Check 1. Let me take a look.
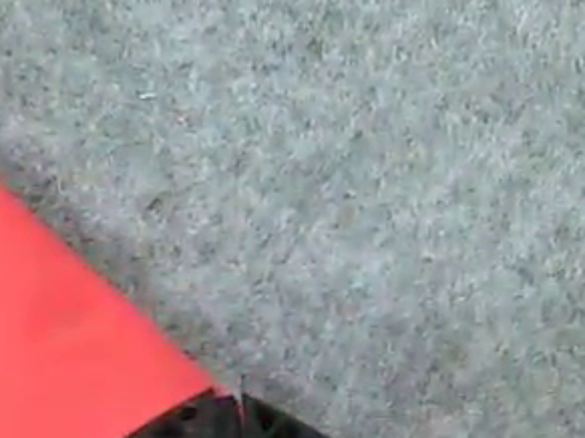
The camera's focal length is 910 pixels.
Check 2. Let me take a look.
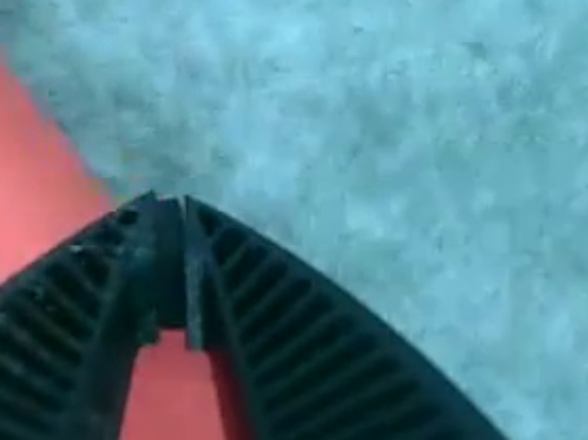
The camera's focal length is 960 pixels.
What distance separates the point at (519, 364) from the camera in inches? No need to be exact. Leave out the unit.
8
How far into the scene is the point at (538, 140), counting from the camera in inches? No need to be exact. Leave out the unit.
7
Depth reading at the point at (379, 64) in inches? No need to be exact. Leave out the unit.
7
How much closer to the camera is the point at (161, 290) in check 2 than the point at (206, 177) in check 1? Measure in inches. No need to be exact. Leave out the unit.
2
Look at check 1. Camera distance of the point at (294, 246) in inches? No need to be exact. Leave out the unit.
7
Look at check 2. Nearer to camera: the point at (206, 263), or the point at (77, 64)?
point at (206, 263)
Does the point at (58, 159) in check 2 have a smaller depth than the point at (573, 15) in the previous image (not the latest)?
Yes
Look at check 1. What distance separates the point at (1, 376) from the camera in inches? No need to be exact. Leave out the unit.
6
